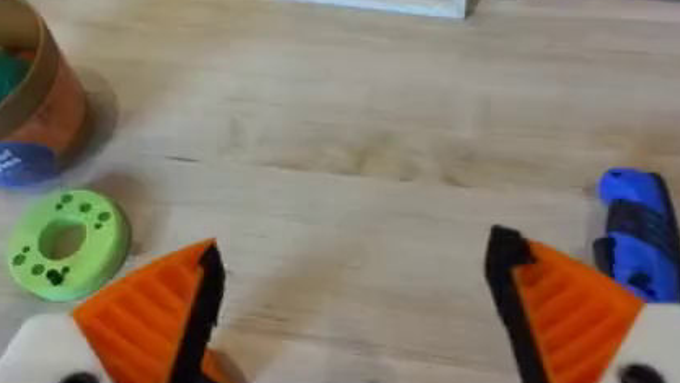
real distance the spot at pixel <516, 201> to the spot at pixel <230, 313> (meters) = 0.23
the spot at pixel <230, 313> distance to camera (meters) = 0.43
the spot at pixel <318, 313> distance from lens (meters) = 0.42
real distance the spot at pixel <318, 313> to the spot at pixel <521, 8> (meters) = 0.33
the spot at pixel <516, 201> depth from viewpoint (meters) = 0.45
